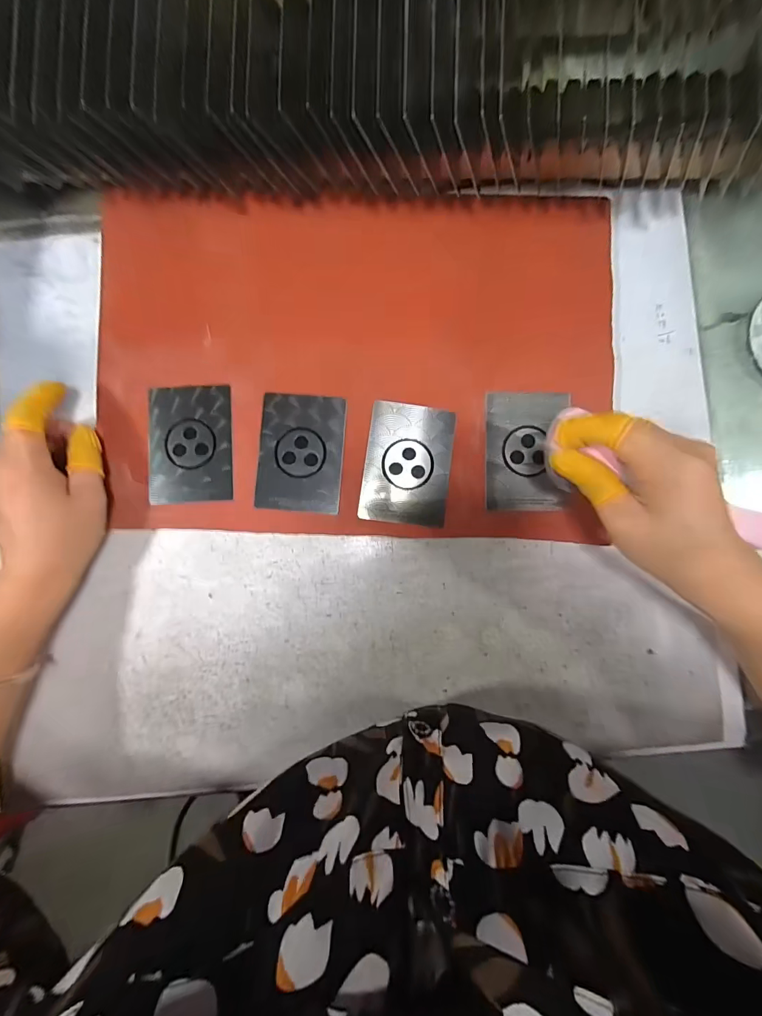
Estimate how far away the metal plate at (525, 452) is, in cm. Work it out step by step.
Opposite edges: (528, 393), (528, 511)
Physical span: about 8.7 cm
Span in pixels = 511 - 393 = 118 px
Focal length: about 400 px
Distance from the camera = focal length * physical span / span in pixels = 400 * 8.7 / 118 = 29.5 cm
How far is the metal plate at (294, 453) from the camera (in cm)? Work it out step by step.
Opposite edges: (306, 395), (295, 512)
Physical span: about 8.7 cm
Span in pixels = sqrt((306 - 295)^2 + (512 - 395)^2) = 118 px
Distance from the camera = focal length * physical span / span in pixels = 400 * 8.7 / 118 = 29.5 cm
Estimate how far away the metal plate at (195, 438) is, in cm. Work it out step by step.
Opposite edges: (190, 386), (190, 503)
Physical span: about 8.7 cm
Span in pixels = 503 - 386 = 117 px
Distance from the camera = focal length * physical span / span in pixels = 400 * 8.7 / 117 = 29.7 cm
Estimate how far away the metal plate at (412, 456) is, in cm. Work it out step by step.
Opposite edges: (416, 405), (399, 524)
Physical span: about 8.9 cm
Span in pixels = sqrt((416 - 399)^2 + (524 - 405)^2) = 120 px
Distance from the camera = focal length * physical span / span in pixels = 400 * 8.9 / 120 = 29.7 cm
